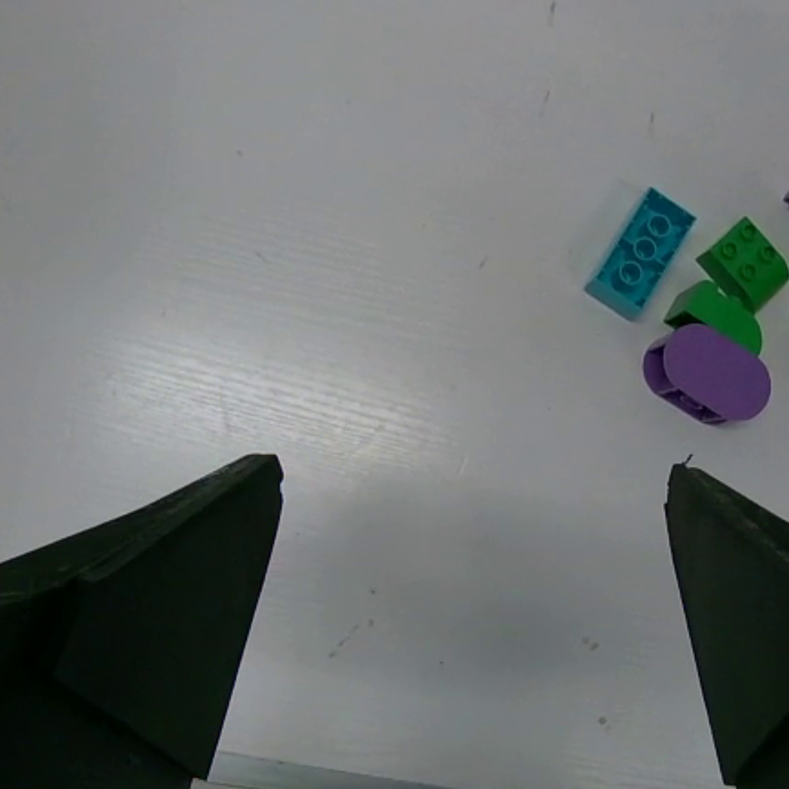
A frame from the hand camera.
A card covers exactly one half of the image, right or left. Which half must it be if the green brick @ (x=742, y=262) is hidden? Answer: right
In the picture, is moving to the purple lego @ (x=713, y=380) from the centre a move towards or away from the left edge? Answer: away from
